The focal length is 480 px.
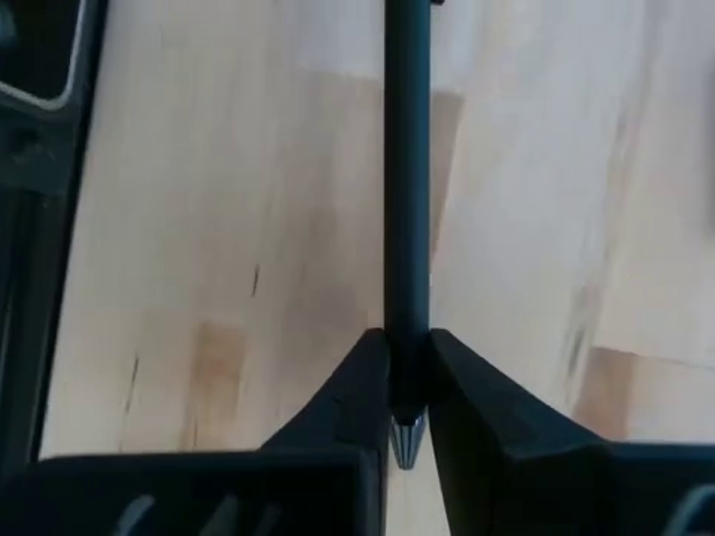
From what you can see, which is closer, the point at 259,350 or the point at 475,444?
the point at 475,444

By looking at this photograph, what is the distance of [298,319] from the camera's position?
12.4 cm

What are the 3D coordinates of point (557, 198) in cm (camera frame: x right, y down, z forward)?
(5.0, -1.7, 12.0)

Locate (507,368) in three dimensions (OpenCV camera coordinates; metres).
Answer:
(0.038, 0.026, 0.122)

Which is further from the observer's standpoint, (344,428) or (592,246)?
(592,246)

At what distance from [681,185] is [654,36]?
3.7cm

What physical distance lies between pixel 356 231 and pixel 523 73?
0.187ft

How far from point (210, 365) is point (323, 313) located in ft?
0.11

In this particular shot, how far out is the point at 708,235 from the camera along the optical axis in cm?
11.8

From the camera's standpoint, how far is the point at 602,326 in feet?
0.40

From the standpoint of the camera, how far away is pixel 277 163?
123 millimetres

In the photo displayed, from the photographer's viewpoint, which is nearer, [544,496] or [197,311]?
[544,496]

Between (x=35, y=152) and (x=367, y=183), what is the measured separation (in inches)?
3.33

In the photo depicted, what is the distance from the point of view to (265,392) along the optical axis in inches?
4.94

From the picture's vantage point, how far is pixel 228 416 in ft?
0.41

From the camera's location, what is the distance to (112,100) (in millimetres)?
124

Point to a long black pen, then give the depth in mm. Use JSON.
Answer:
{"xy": [404, 177], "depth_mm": 98}

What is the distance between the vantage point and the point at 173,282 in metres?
0.13
